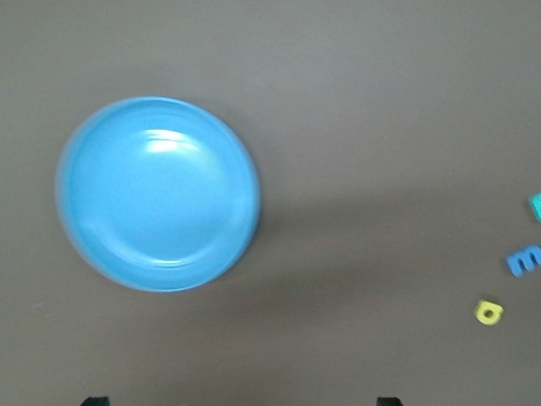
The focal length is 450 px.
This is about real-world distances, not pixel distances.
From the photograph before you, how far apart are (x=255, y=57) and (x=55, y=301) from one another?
1.128 feet

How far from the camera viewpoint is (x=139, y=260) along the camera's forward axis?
1.576 feet

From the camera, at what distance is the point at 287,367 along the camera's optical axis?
0.506 meters

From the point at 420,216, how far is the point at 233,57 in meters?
0.253

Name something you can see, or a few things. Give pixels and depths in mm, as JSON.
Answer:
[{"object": "blue plate", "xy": [158, 194], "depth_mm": 473}]

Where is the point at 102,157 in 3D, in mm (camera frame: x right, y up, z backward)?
(-171, 46, -464)

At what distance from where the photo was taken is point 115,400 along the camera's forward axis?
1.693 feet

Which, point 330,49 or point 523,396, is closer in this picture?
point 330,49

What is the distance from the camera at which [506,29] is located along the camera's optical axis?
45.0 centimetres

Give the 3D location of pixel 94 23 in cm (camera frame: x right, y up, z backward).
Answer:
(-17.3, 17.6, -45.4)

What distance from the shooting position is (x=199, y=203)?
1.553ft

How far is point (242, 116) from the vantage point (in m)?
0.466

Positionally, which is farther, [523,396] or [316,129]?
[523,396]

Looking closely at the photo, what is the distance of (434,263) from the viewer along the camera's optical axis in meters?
0.486

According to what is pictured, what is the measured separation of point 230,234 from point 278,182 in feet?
0.242

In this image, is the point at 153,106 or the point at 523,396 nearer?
the point at 153,106

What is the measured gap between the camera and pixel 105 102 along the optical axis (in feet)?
1.527

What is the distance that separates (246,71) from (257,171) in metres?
0.100
